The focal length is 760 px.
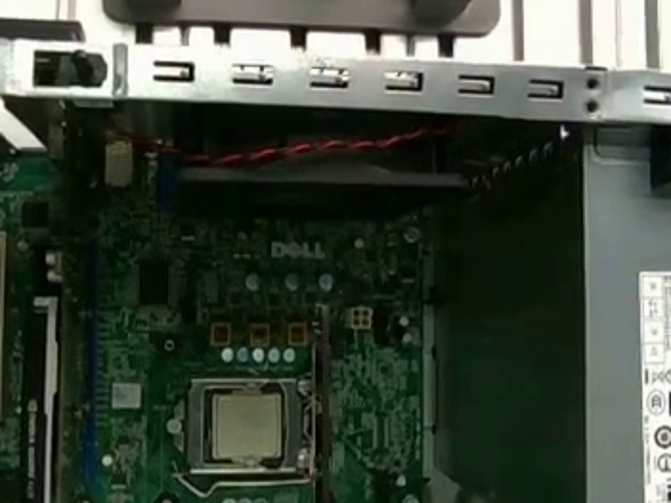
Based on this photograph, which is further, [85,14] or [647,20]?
[647,20]

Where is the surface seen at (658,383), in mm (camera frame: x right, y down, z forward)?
(102, 42, 247)

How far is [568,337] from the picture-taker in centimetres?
25.4

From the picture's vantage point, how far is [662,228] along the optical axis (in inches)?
9.88

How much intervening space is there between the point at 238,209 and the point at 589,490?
0.173 metres

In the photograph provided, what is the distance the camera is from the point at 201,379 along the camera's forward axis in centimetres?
35.4

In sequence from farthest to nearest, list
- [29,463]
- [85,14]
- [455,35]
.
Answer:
[455,35] > [85,14] > [29,463]

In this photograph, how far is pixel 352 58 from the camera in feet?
0.719

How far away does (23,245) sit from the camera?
0.334 m

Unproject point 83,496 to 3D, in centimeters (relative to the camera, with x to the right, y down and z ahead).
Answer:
(-11.7, 11.4, 34.1)

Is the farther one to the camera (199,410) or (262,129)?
(199,410)

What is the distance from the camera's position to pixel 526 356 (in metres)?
0.284

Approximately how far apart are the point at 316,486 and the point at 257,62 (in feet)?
0.734

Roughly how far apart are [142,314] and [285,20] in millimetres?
165

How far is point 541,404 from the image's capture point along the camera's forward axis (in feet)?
0.889

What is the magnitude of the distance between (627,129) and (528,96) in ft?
0.136

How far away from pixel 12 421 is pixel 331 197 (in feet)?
0.616

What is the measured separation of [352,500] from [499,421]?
9.6cm

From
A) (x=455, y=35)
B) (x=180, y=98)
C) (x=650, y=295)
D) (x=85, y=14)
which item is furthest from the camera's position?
(x=455, y=35)

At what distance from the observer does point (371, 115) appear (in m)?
0.225

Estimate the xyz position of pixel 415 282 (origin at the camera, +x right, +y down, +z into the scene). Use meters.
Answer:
(0.039, 0.015, 0.381)

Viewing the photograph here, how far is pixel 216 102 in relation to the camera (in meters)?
0.211
